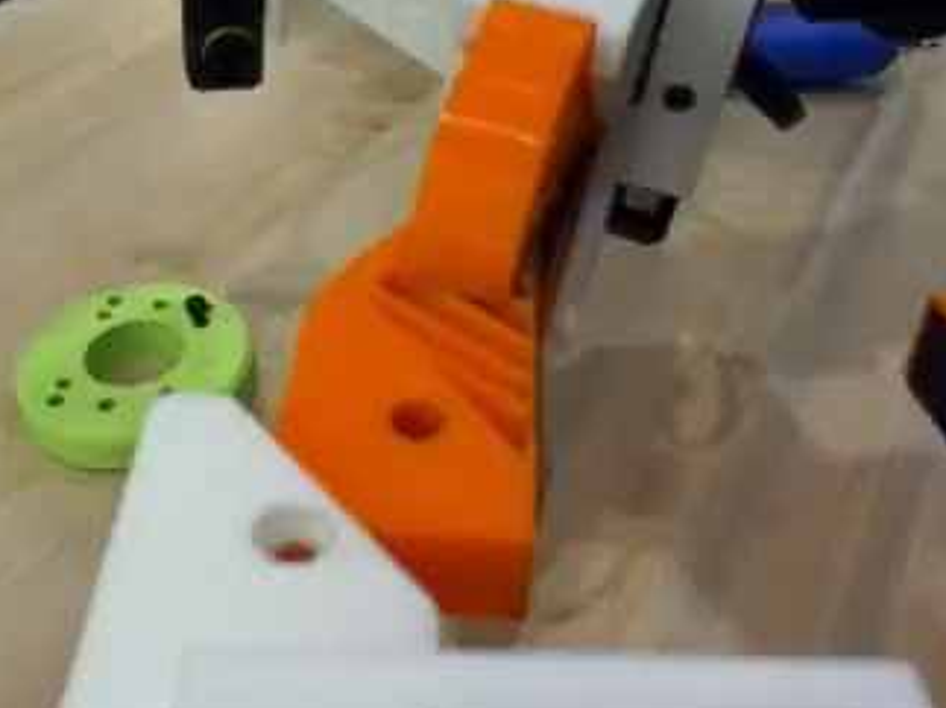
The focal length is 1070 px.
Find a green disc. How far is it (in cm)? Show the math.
Location: (142, 343)
Edge pixels: (27, 429), (230, 307)
Apparent size = √((230 - 27)² + (429 - 307)²) = 237 px
Actual size ≈ 8.9 cm
Depth = focal length · actual size / apparent size = 1070 · 8.9 / 237 = 40.2 cm
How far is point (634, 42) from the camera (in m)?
0.207
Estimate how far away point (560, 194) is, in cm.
21.1
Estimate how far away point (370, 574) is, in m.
0.108
